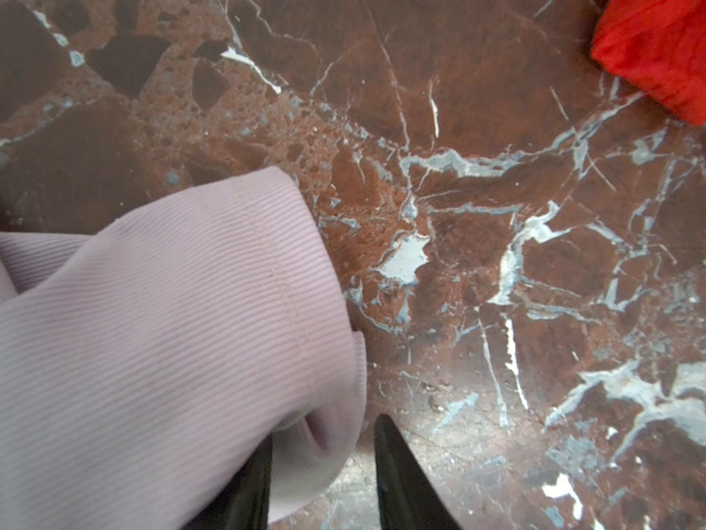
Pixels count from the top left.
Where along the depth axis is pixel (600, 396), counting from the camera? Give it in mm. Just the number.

122

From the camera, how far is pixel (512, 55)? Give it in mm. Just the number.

120

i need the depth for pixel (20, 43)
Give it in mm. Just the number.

106

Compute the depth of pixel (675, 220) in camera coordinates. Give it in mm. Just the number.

124

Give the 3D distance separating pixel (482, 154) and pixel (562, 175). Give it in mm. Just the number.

31

